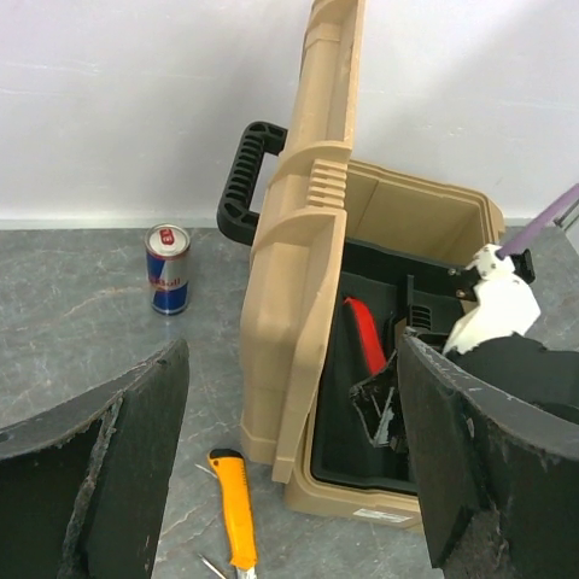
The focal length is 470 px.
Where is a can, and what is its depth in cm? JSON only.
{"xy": [167, 241], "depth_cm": 56.0}
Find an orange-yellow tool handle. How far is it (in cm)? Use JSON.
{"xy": [226, 461], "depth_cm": 53.6}
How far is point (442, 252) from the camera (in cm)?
74.2
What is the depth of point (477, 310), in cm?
32.0
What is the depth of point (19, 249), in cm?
66.3
